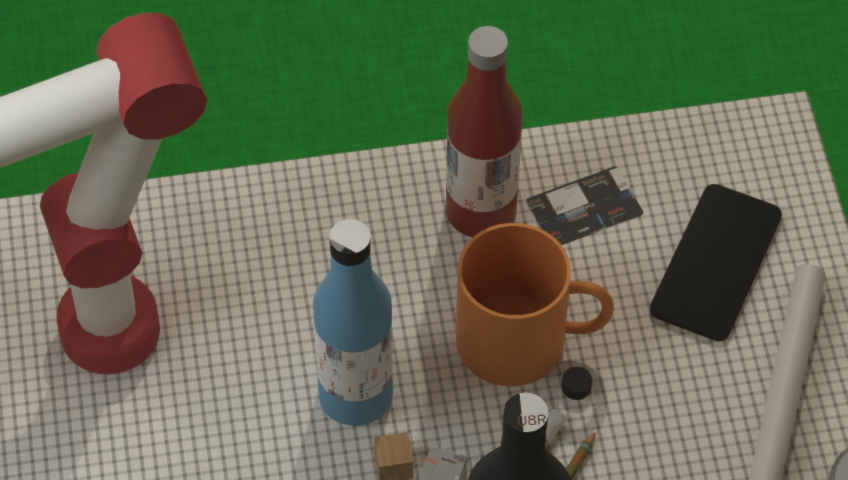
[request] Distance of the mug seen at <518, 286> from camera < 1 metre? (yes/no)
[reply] no
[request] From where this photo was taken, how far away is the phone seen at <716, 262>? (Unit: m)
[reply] Depth: 2.13 metres.
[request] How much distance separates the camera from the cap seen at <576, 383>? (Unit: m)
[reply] Approximately 2.06 metres.
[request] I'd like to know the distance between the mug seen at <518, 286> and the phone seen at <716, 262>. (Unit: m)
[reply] 0.17 metres
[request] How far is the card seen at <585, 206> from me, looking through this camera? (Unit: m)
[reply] Looks like 2.16 metres.
